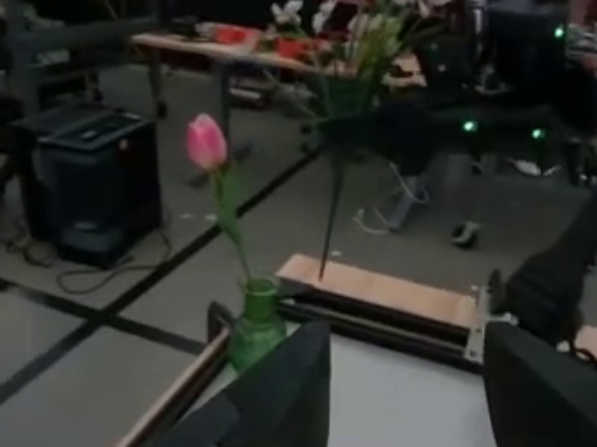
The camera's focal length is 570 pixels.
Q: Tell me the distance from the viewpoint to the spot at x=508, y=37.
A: Close to 45.9 centimetres.
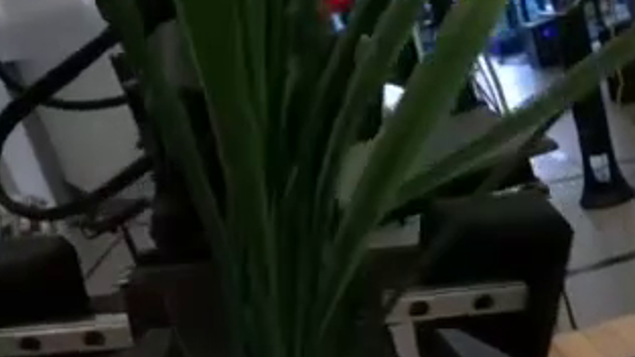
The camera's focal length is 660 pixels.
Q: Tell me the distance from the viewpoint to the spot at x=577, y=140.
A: Close to 382.7 centimetres.
